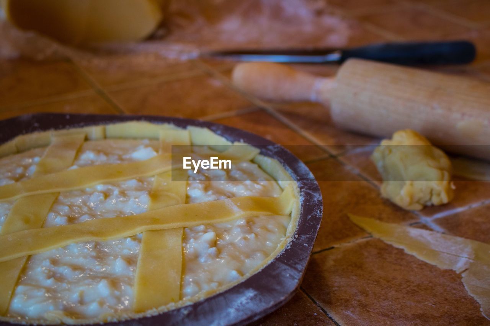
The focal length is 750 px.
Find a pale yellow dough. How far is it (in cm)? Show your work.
Position in the image: (413, 171)
Endpoints: (383, 140), (444, 202)
Size in pixels = √((444 − 383)² + (202 − 140)²) = 87 px
True size ≈ 6.2 cm
Distance from the camera = focal length × true size / size in pixels = 750 × 6.2 / 87 = 53.4 cm
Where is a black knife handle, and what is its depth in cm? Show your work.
Position in the image: (416, 53)
Endpoints: (341, 53), (476, 52)
Size in pixels = √((476 − 341)² + (53 − 52)²) = 135 px
True size ≈ 12.4 cm
Distance from the camera = focal length × true size / size in pixels = 750 × 12.4 / 135 = 68.9 cm
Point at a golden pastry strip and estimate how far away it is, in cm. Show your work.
Position in the image: (162, 242)
Endpoints: (153, 308), (176, 130)
Size in pixels = √((176 − 153)² + (308 − 130)²) = 179 px
True size ≈ 10.5 cm
Distance from the camera = focal length × true size / size in pixels = 750 × 10.5 / 179 = 44.0 cm
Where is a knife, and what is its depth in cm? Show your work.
Position in the image: (363, 52)
Endpoints: (202, 56), (474, 52)
Size in pixels = √((474 − 202)² + (56 − 52)²) = 272 px
True size ≈ 25.2 cm
Distance from the camera = focal length × true size / size in pixels = 750 × 25.2 / 272 = 69.5 cm
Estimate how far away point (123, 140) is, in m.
0.525
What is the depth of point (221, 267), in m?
0.435
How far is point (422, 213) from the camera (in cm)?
53.4
